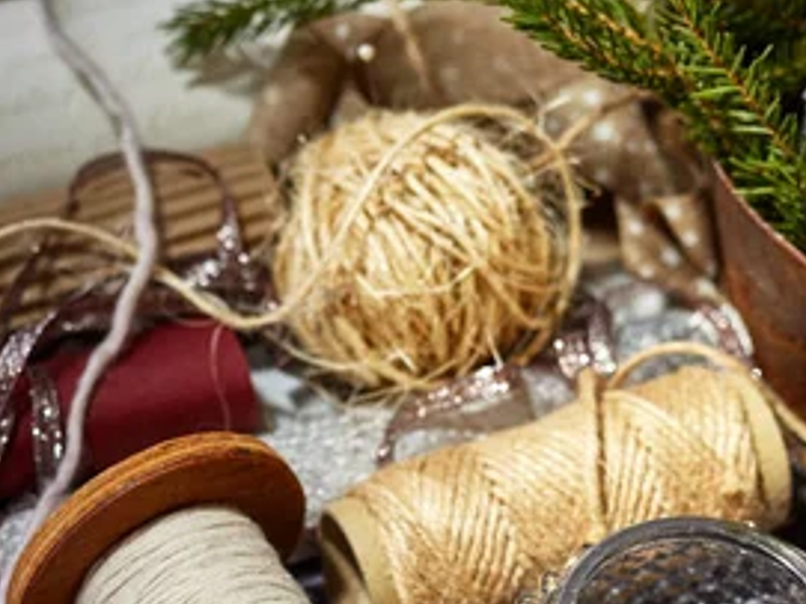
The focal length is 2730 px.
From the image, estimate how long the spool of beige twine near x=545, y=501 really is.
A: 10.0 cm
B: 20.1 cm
A
